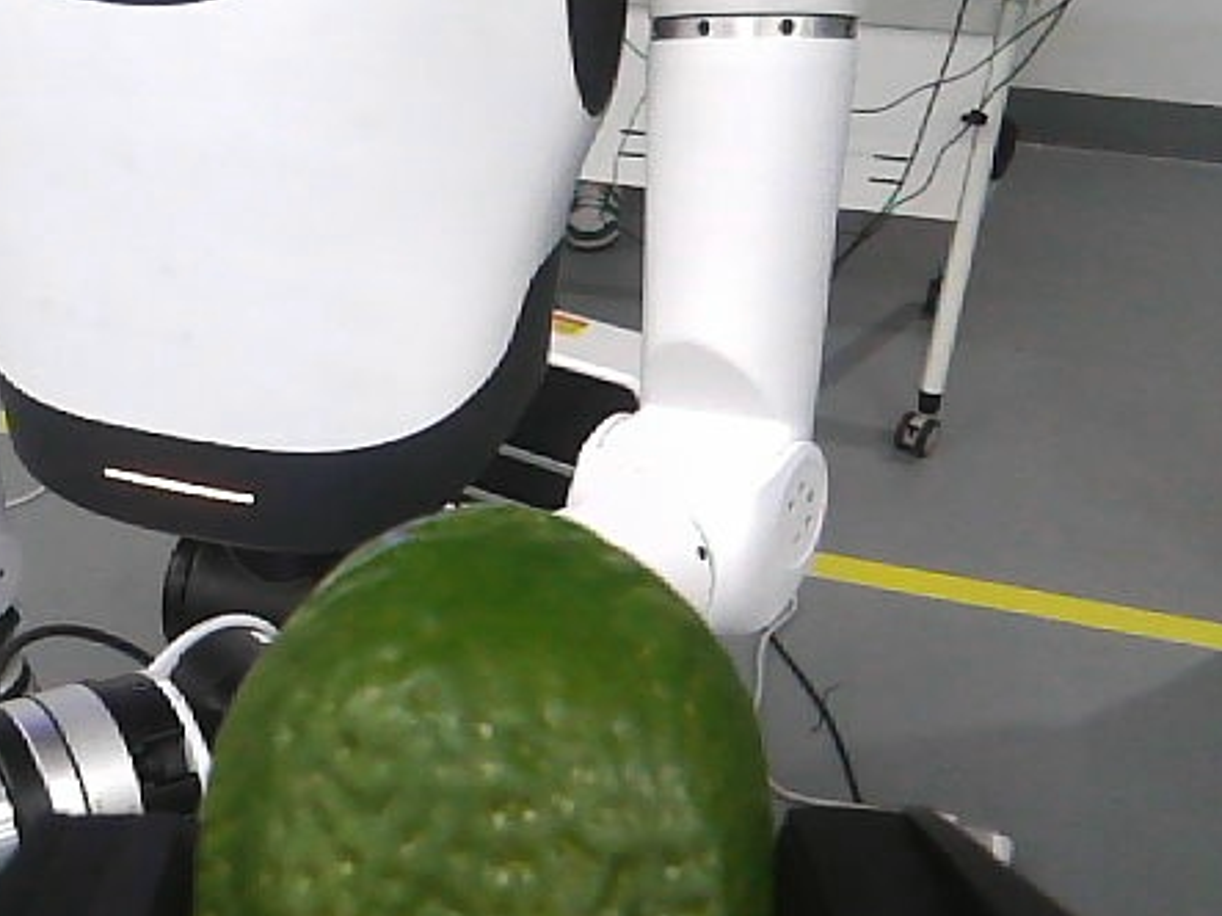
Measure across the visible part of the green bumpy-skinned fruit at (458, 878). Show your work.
True size ≈ 4.4 cm
Edge pixels: (197, 878), (770, 878)
Size in pixels = 770 − 197 = 573 px
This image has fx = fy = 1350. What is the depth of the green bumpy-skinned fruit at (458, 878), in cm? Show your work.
Distance = focal length × true size ÷ size in pixels = 1350 × 4.4 ÷ 573 = 10.4 cm
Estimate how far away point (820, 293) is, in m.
0.58
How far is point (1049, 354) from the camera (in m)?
2.46
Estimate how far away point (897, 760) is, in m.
1.67
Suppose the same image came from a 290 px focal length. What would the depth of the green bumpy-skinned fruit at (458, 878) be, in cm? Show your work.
Distance = focal length × true size ÷ size in pixels = 290 × 4.4 ÷ 573 = 2.2 cm
